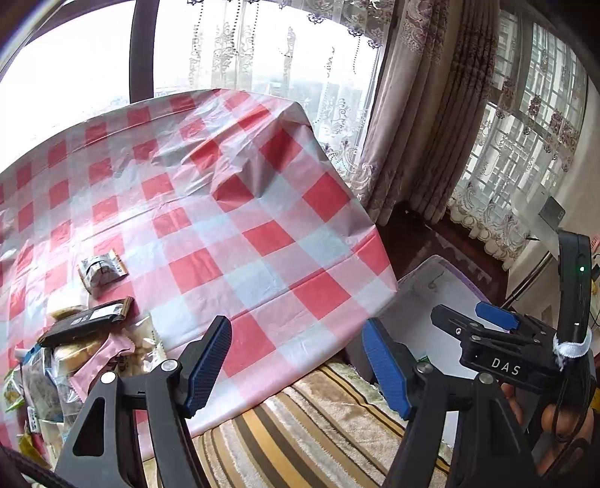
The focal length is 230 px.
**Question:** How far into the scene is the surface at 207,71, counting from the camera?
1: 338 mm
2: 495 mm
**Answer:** 2

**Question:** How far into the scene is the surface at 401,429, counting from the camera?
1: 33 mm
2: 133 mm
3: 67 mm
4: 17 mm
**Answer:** 2

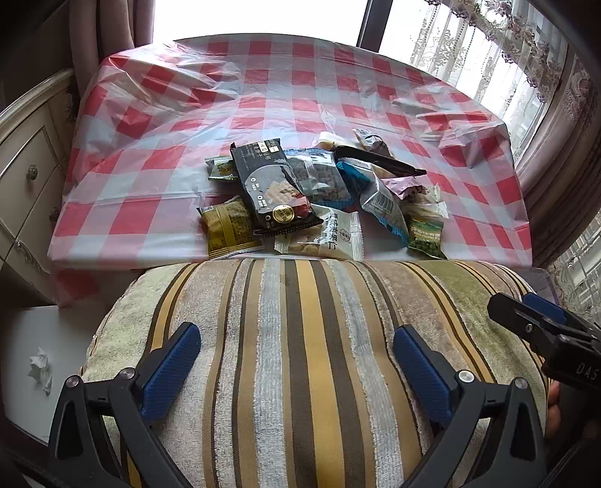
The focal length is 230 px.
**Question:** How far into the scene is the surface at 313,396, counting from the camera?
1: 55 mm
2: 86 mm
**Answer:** 2

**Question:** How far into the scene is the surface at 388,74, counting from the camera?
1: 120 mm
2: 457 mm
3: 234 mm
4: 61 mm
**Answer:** 2

